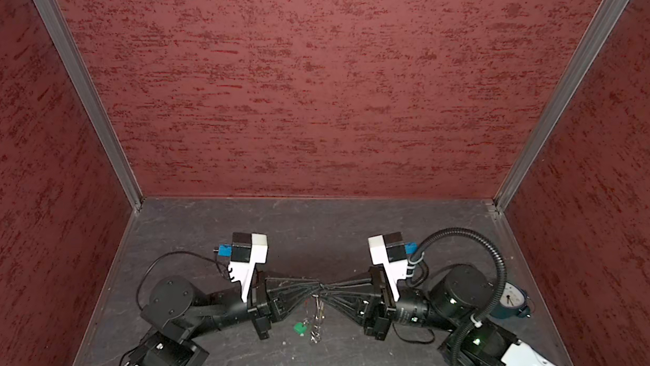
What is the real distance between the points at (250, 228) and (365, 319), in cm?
68.5
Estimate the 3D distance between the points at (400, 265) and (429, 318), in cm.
9.8
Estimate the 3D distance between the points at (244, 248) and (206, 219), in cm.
74.0
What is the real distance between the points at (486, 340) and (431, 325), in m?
0.075
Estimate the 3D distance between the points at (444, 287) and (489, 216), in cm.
83.4
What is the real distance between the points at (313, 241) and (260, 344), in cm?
35.0
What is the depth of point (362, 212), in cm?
121.6
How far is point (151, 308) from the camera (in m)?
0.476
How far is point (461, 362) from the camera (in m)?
0.525
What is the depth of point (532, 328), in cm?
96.3
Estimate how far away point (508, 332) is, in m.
0.536
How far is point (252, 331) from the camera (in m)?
0.953
